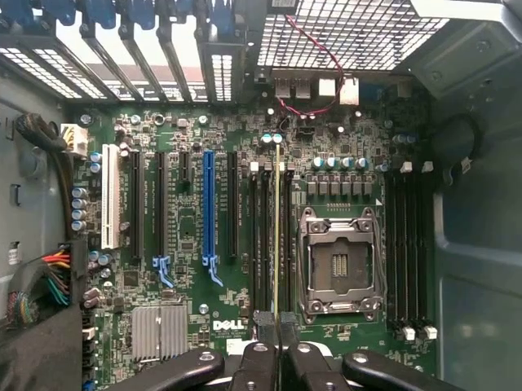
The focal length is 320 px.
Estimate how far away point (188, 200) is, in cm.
28.2
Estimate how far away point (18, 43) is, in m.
0.178
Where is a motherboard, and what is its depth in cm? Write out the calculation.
Position in the image: (220, 216)
Opposite edges: (89, 247), (390, 236)
Size in the image = sqrt((390 - 89)^2 + (247 - 236)^2) = 301 px
Real size: about 26.6 cm
Distance from the camera = focal length * real size / size in the image = 320 * 26.6 / 301 = 28.3 cm
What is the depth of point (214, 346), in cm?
27.9
